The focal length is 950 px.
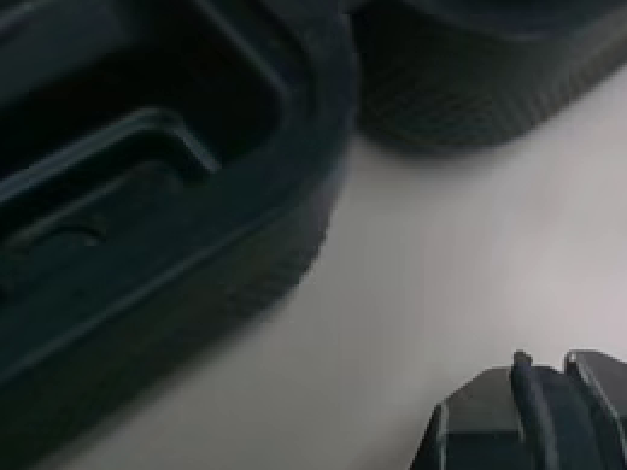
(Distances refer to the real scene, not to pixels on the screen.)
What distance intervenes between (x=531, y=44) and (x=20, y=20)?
0.170 ft

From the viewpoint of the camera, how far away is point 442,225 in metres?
0.117

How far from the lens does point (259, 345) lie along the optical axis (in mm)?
109

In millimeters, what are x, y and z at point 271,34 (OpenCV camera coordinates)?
(-4, -20, 102)

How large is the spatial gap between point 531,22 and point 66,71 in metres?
0.048

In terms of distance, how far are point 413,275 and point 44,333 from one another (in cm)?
4.5

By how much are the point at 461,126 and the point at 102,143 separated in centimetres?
4.0

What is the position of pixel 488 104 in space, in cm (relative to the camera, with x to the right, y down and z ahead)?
(2.0, -1.5, 11.0)

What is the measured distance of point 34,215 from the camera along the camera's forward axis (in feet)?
0.337

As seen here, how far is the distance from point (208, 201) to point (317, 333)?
2.4cm

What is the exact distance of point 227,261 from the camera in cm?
9.3

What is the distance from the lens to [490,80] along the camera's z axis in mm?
106

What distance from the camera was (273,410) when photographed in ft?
0.345

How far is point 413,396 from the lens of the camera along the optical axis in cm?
10.5

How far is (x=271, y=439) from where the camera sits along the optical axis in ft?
0.340

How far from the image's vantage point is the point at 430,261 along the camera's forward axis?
114mm

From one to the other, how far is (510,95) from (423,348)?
31 millimetres

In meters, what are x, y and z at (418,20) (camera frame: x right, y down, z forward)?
(0.011, -0.023, 0.103)
